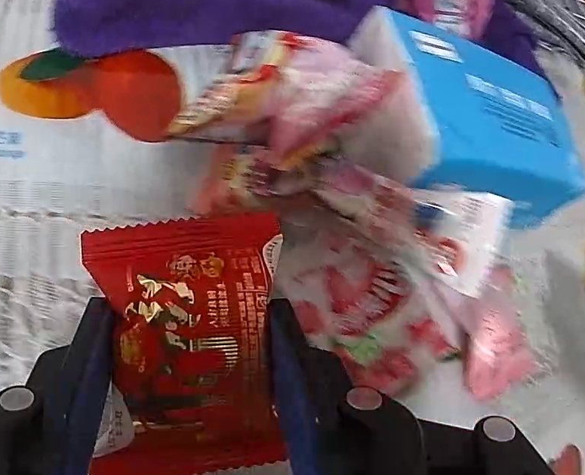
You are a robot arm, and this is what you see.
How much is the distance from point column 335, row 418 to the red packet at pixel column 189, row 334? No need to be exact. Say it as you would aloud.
four centimetres
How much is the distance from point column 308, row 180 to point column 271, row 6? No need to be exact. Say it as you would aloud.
nine centimetres
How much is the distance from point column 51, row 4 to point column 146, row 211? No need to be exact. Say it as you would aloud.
twelve centimetres
